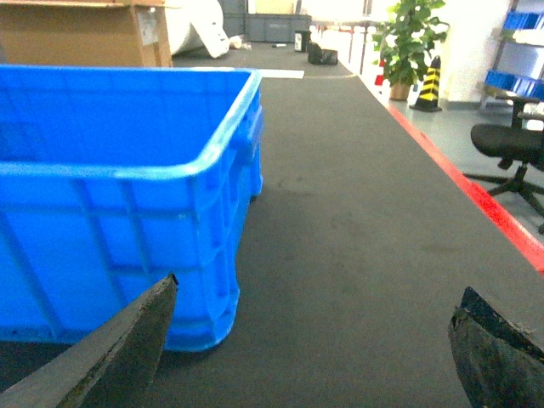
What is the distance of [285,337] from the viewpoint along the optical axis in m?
0.306

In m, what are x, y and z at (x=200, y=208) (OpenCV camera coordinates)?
(-0.051, -0.002, 0.223)

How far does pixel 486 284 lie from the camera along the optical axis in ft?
1.215

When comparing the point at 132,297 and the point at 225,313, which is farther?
the point at 225,313

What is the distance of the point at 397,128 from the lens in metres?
0.846

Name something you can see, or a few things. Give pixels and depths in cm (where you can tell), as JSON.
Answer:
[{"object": "potted plant", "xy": [411, 37]}, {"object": "striped cone", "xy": [429, 86]}, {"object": "box", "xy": [119, 220], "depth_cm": 22.0}, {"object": "office chair", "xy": [511, 153]}]

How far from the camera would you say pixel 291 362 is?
0.934 feet

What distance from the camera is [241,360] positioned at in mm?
286

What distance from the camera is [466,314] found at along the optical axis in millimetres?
97

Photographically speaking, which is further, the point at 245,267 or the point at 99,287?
the point at 245,267

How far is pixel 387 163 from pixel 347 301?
38.4 cm

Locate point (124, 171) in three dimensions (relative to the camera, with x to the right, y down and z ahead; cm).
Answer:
(-8.8, -2.3, 19.5)

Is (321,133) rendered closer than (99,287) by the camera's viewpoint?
No

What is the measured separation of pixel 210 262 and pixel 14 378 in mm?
179

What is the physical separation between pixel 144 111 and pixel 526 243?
55.4cm

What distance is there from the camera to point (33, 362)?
27.7 cm

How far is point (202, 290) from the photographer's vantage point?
0.855 feet

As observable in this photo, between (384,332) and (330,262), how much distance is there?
10.4cm
